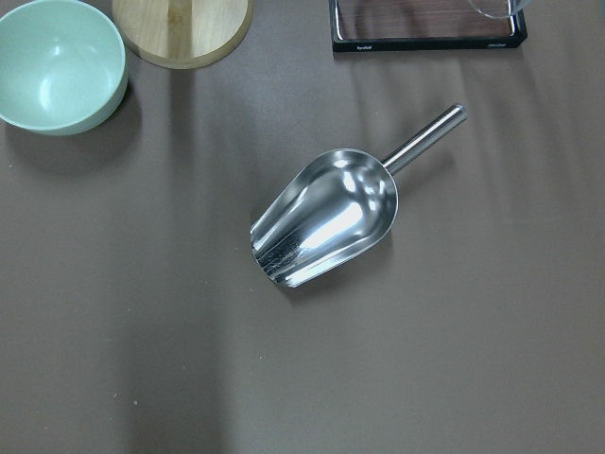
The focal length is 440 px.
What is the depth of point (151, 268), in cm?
42.1
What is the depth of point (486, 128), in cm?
46.9
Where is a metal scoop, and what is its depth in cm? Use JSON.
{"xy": [337, 208], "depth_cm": 42.1}
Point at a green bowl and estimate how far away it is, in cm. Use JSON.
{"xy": [63, 78], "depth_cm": 44.7}
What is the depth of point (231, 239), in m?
0.430
